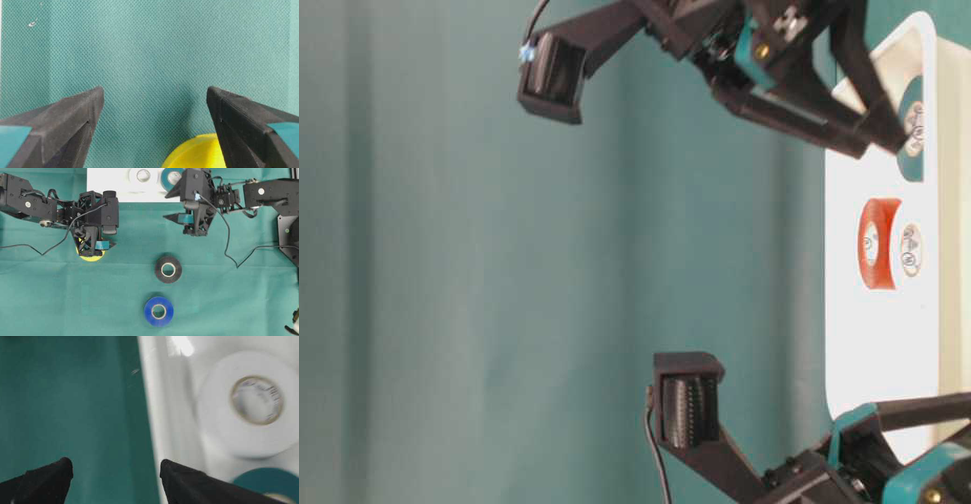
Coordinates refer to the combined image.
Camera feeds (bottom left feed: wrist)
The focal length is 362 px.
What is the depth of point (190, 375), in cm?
27.0
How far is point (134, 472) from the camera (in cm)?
25.1
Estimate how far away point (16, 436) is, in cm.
25.4
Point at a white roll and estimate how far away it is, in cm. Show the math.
Position in the image: (252, 402)
Opposite edges: (251, 351), (251, 457)
Span in pixels = 457 − 351 = 106 px
Physical span ≈ 7.7 cm
Distance from the camera = focal length × physical span ÷ span in pixels = 362 × 7.7 ÷ 106 = 26.3 cm
